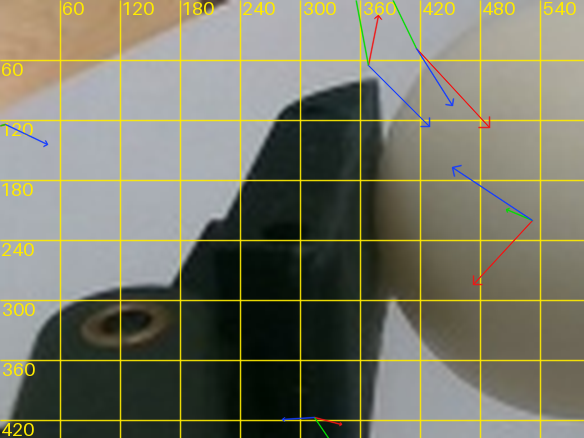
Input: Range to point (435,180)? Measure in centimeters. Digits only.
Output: 9.9
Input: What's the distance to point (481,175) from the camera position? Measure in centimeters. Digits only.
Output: 9.6
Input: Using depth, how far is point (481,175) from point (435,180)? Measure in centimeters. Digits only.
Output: 0.5
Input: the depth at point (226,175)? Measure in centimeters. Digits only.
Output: 38.3
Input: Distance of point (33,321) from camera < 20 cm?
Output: no
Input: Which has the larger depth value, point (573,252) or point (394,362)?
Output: point (394,362)
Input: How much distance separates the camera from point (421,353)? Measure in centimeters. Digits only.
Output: 32.1
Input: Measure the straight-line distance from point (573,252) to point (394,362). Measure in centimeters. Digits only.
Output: 23.2
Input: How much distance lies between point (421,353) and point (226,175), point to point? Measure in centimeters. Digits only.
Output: 10.8
